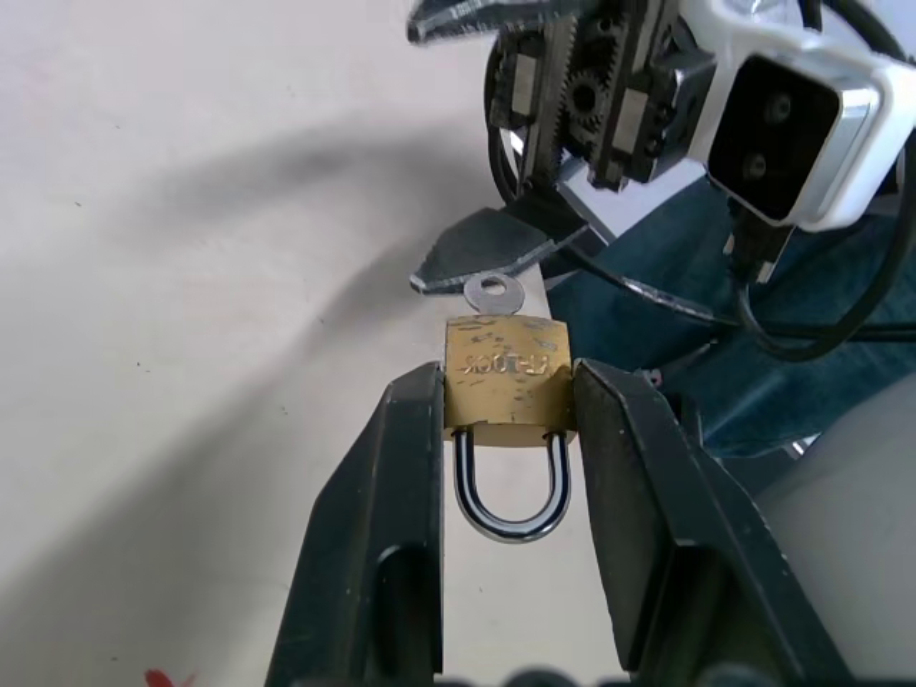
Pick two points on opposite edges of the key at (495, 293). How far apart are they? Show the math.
True span: about 1.3 cm
Edge pixels: (463, 293), (524, 293)
Span in the image = 524 - 463 = 61 px
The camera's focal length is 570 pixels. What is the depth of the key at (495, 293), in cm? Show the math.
Distance from the camera = focal length * true span / span in the image = 570 * 1.3 / 61 = 12.1 cm
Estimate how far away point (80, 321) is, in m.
0.12
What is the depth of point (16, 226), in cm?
12.6
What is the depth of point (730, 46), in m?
0.15
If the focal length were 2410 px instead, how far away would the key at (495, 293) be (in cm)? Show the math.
Distance from the camera = focal length * true span / span in the image = 2410 * 1.3 / 61 = 51.4 cm
